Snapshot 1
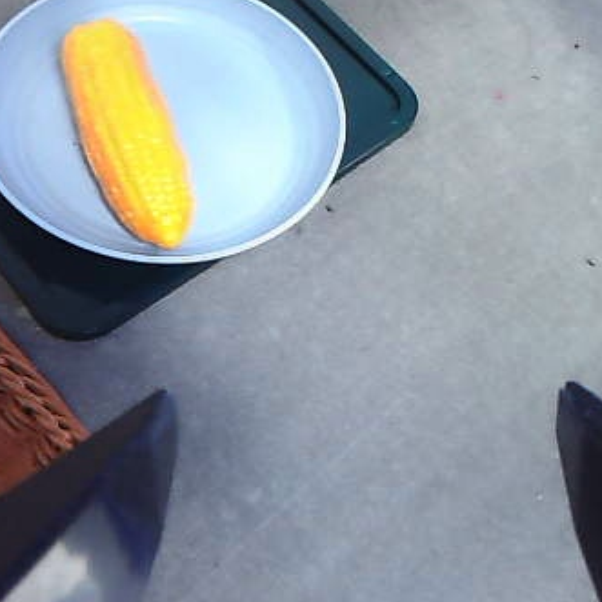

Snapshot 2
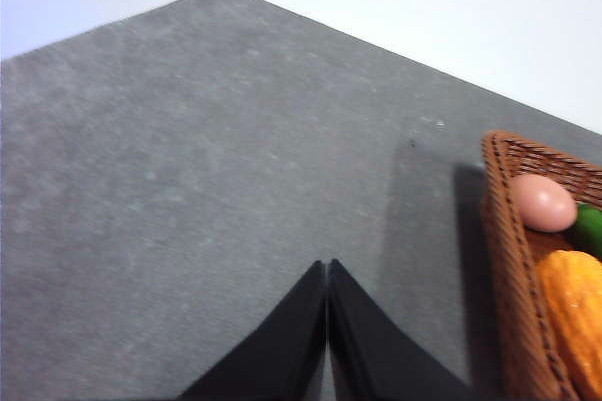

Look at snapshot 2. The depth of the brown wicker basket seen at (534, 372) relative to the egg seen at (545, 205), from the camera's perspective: closer.
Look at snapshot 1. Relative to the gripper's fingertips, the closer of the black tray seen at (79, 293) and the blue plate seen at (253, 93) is the black tray.
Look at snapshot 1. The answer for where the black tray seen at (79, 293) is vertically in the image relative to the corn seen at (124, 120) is down.
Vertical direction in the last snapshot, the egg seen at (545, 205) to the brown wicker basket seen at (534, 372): down.
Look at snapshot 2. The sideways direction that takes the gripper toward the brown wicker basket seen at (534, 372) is right.
